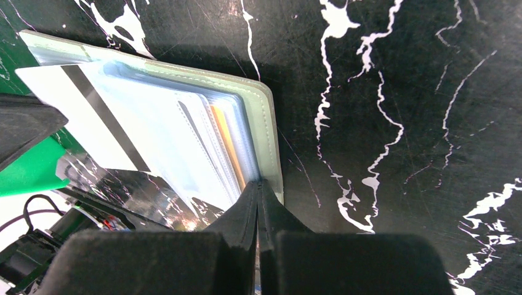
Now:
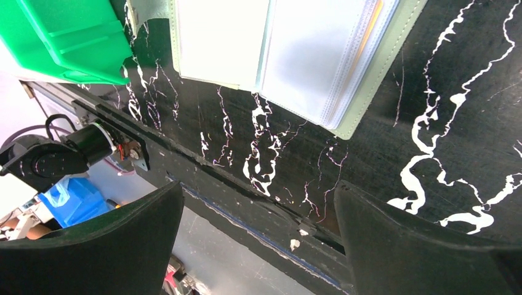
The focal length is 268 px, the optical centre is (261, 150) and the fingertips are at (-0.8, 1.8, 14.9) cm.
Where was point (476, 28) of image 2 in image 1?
[350, 112]
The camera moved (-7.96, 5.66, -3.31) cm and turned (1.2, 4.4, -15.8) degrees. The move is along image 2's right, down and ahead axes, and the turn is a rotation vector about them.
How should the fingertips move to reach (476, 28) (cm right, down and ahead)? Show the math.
In image 1: (350, 112)
Lens distortion: small
With the camera's turn undone = (350, 112) rotated by (-1.2, -4.4, 15.8) degrees = (334, 141)
Parallax in x = 334 - 476 = -142 px
Pixels from centre = 334 - 261 = 73 px
Depth = (focal length * move right - pixels from centre * move ahead) / parallax = (268 * (-7.96) - 73 * (-3.31)) / (-142) = (-2133.28 - (-241.63)) / (-142) = -1891.65 / (-142) = 13.3 cm
Right of the camera ≈ 10.9 cm
Down from the camera ≈ -6.1 cm
From the fingertips = (right, down, depth) - fingertips = (10.9, -6.1, 13.3) - (-0.8, 1.8, 14.9) = (11.7, -7.9, -1.6) cm
Between the fingers? no
